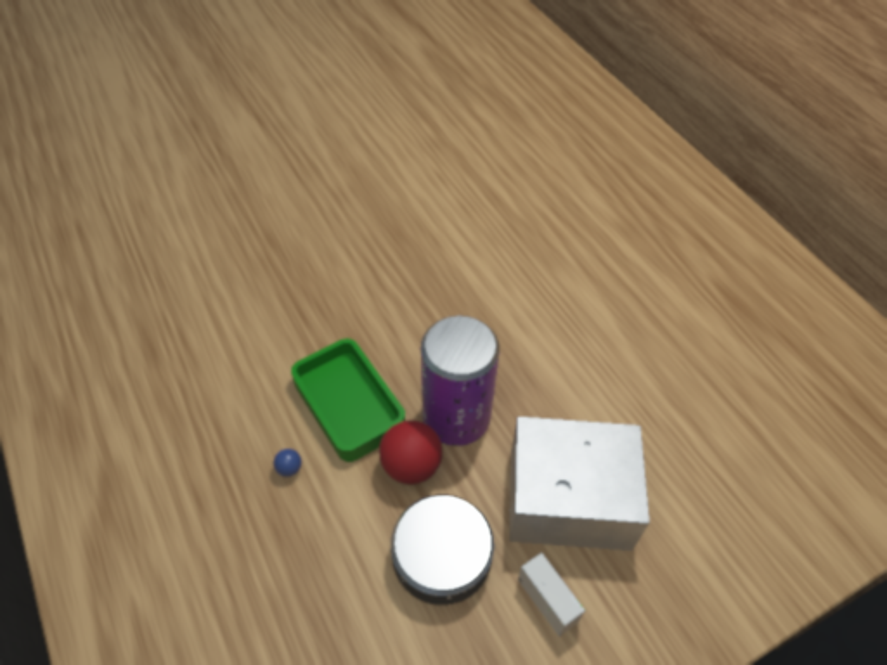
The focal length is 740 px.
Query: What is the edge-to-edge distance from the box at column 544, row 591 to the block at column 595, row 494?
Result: 20 millimeters
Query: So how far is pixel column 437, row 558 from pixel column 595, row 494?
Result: 137 millimeters
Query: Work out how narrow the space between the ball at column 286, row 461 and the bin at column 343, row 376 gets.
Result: 30 millimeters
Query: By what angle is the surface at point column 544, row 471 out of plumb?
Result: 90 deg
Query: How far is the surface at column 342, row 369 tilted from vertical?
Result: 90 deg
